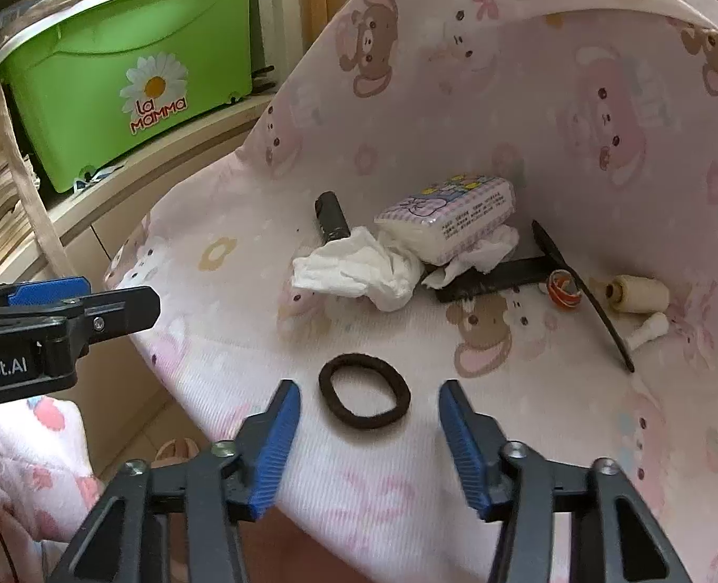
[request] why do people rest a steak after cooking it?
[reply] resting helps the meat hold on to its juices when you cut it.
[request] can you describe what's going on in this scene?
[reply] a pink cloth printed with cartoon animals is spread out with small odds and ends on it, like crumpled tissues, a dark ring and a little striped ball. gripper jaws reach in from the bottom, and a green plastic bin sits on a ledge in the back left.
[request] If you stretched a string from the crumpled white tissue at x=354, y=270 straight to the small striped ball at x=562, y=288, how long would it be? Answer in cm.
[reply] Close to 12.2 centimeters.
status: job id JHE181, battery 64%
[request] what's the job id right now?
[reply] JHE181
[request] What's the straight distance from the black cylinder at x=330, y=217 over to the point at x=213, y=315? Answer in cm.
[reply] I'd say 9.9 centimeters.
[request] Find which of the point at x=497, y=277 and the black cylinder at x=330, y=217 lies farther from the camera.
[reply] The black cylinder is the more distant one.
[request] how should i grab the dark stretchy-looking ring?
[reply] pinch it gently by the band
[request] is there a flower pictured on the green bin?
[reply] yes, there's a daisy on it.
